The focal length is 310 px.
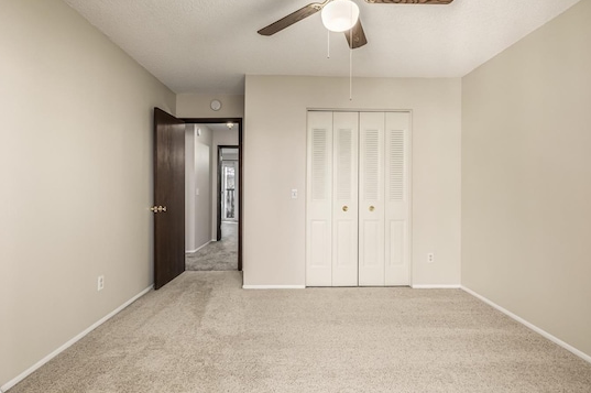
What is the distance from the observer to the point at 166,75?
3472 mm

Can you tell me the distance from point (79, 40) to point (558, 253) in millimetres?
3894

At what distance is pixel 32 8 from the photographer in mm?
1834

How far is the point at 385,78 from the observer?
349 cm

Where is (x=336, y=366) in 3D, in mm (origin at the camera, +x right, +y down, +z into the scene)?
(261, 1083, 1990)

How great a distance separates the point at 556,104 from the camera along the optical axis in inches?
88.7

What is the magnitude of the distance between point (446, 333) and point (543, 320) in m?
0.75

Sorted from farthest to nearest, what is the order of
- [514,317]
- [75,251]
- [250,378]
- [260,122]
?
[260,122]
[514,317]
[75,251]
[250,378]

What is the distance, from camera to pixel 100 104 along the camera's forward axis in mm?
2523

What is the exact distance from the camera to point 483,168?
310 centimetres

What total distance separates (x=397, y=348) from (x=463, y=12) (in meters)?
2.47

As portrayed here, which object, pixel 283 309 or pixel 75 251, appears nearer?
pixel 75 251

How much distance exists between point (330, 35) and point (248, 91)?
1.23m

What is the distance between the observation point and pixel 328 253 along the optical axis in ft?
11.7

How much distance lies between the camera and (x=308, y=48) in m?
2.78

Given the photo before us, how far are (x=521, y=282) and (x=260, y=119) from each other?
2.95m

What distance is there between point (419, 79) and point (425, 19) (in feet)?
4.26

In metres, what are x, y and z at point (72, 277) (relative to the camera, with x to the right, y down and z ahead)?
(-1.61, 0.58, 2.23)

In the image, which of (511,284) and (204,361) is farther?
(511,284)

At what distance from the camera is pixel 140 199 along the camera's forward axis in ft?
10.6

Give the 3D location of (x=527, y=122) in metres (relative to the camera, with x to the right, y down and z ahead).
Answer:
(1.93, -0.61, 2.52)

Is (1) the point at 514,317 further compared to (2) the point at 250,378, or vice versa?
(1) the point at 514,317

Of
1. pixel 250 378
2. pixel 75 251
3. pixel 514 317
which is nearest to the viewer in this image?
pixel 250 378
